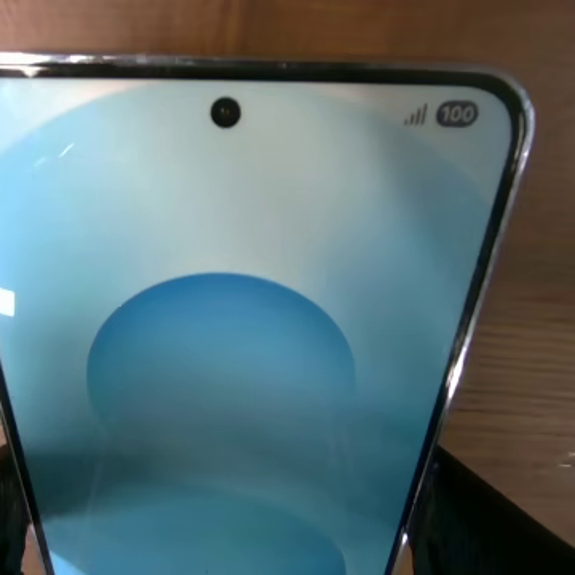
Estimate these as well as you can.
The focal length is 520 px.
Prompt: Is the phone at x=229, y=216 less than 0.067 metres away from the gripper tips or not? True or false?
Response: true

